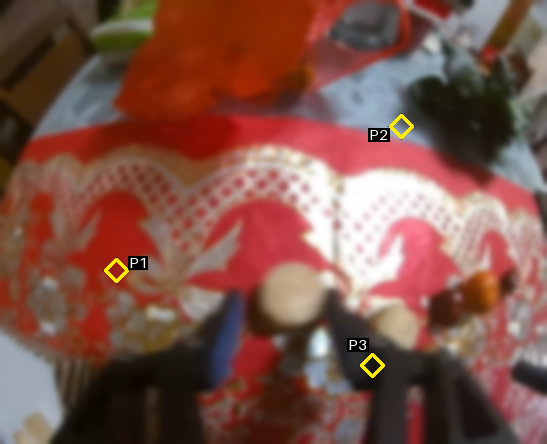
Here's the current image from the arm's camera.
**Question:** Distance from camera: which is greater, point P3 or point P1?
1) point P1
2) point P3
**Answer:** 1) point P1

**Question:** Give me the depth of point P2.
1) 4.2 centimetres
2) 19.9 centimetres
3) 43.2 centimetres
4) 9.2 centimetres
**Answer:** 2) 19.9 centimetres

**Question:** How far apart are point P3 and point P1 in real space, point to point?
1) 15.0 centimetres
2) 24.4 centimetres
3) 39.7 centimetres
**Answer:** 1) 15.0 centimetres

